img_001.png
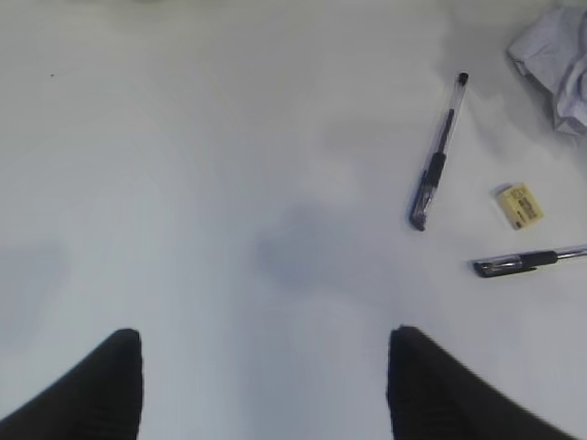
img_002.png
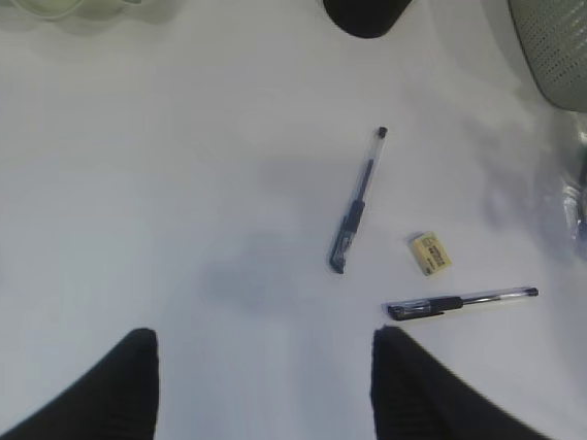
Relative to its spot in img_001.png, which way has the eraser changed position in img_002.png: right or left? left
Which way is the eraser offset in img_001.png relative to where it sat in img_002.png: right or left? right
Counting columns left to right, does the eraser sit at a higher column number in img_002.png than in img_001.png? no
